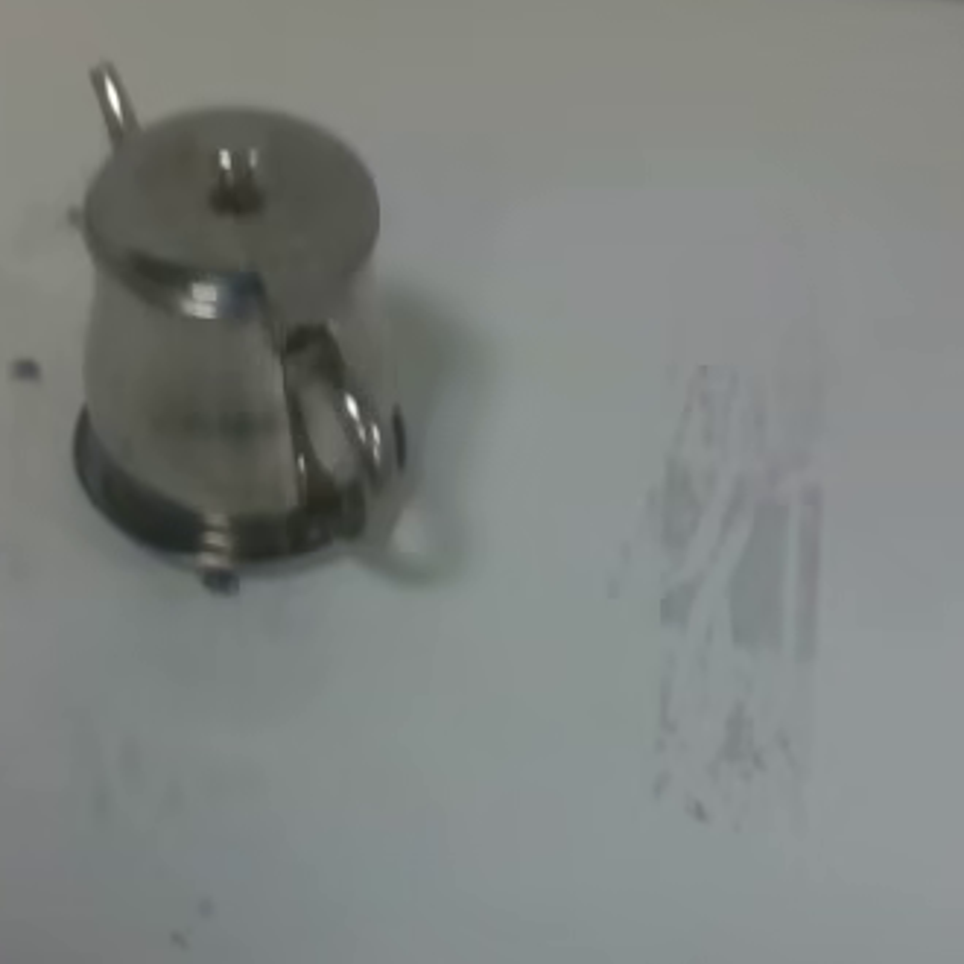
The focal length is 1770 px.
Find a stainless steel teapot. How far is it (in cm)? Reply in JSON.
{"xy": [241, 439], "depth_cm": 44.9}
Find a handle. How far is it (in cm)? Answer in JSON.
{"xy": [316, 369], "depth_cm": 43.4}
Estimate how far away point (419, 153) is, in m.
0.601
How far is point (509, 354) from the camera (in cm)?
54.1
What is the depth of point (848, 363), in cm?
54.4
